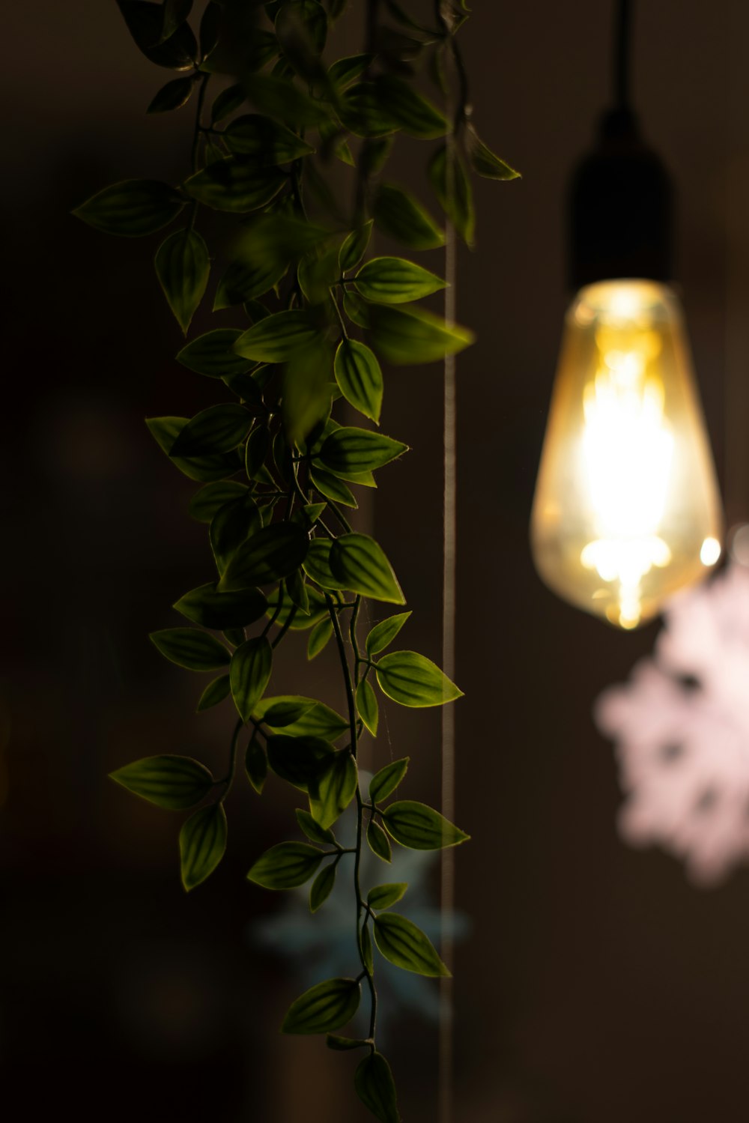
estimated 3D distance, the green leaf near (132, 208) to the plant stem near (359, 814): 23.2 cm
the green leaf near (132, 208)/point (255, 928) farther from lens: point (255, 928)
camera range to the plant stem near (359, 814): 47.9 cm
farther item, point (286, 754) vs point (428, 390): point (428, 390)
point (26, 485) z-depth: 62.3 cm
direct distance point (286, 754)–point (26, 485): 23.9 cm
